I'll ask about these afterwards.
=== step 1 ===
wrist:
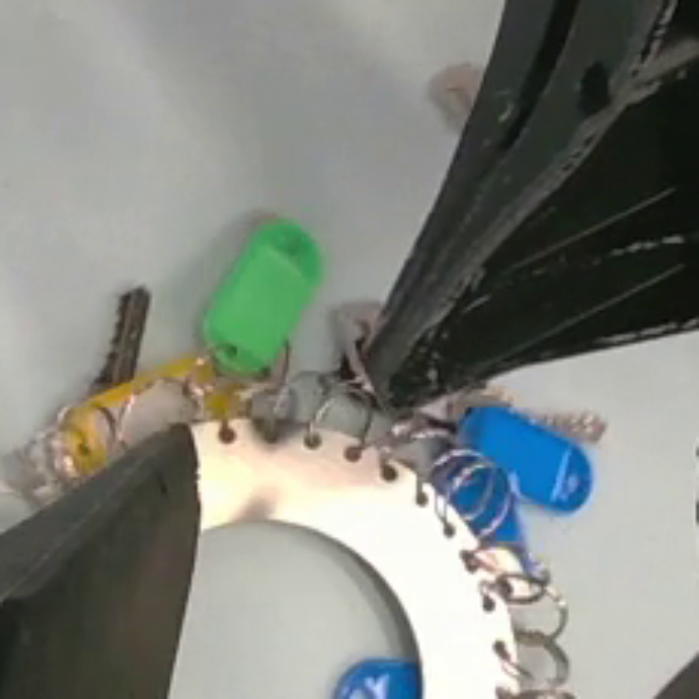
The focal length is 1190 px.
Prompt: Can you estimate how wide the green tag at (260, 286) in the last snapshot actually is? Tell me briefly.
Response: 2.4 centimeters

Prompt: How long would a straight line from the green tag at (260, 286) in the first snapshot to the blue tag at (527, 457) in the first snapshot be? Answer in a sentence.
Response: I'd say 9.1 centimeters.

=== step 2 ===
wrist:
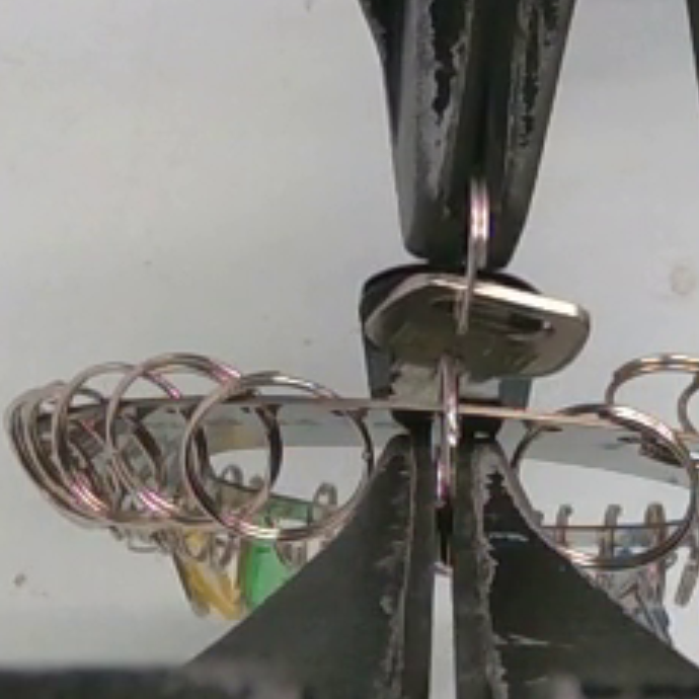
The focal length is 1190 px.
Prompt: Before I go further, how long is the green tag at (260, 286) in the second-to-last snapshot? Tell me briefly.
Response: Around 4.7 centimeters, longest side.

